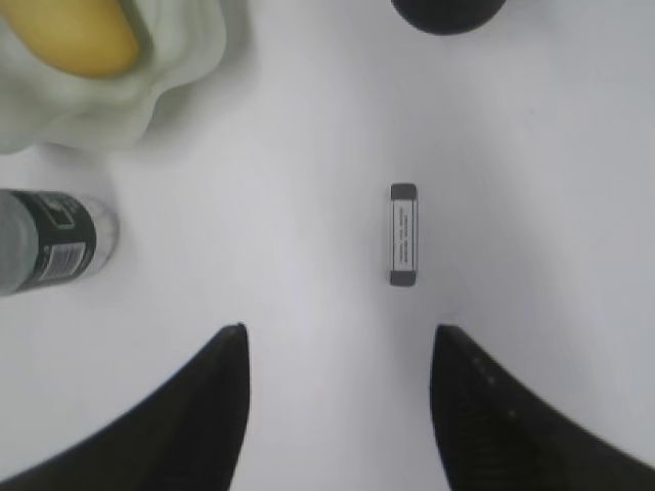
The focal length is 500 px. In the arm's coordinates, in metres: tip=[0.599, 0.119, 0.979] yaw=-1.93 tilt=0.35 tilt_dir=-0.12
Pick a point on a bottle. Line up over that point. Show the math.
Bottle: pixel (57, 235)
Going straight down, the gripper lands at: (360, 275)
Gap right in the picture ≈ -0.156 m
Gap up in the picture ≈ 0.027 m
Picture right, in the arm's axes = (cos(yaw), sin(yaw)) = (cos(-1.93), sin(-1.93)) = (-0.352, -0.936)
Picture up, in the arm's axes = (-sin(yaw), cos(yaw)) = (0.936, -0.352)
Move = gap right · picture right + gap up · picture up = -0.156 · (-0.352, -0.936) + 0.027 · (0.936, -0.352) = (0.080, 0.137) m
Target = tip + move = (0.599, 0.119) + (0.080, 0.137) = (0.679, 0.256) m
Length of the move = √(0.080² + 0.137²) = 0.159 m
Already lined up (within 0.02 m)? 0.159 ≥ 0.02, so no
